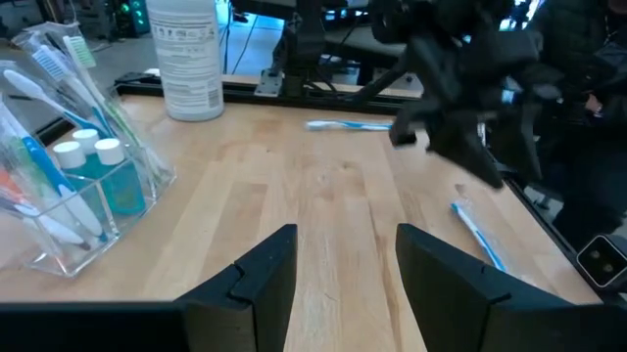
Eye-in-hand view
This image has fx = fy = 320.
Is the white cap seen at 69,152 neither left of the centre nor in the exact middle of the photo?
No.
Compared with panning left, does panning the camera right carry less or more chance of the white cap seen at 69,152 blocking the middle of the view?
Less.
